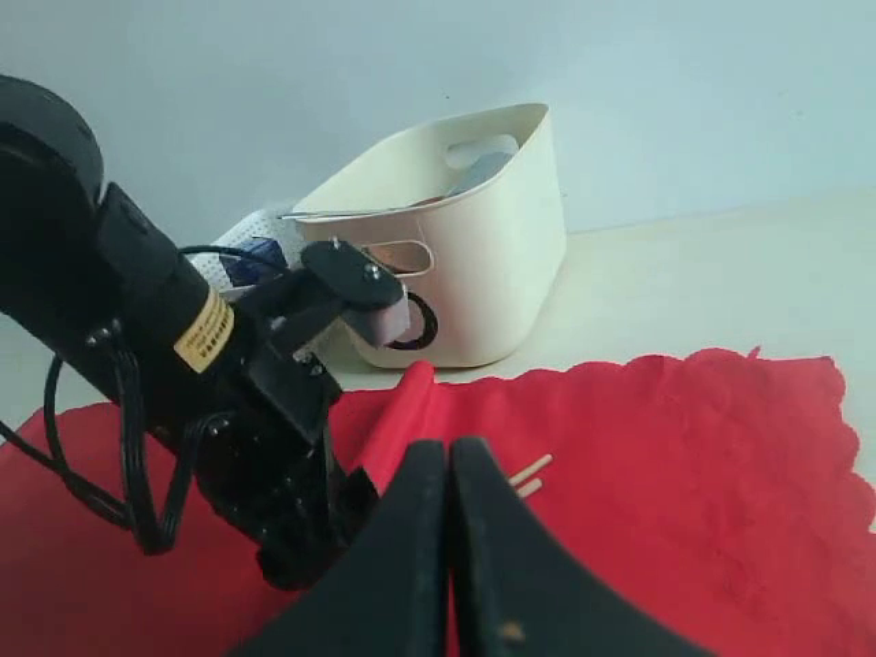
(1) tool tip to the cloth at (704, 489), distance please
(A) 0.281 meters
(B) 1.224 meters
(C) 0.586 meters
(D) 0.135 meters
Solution: A
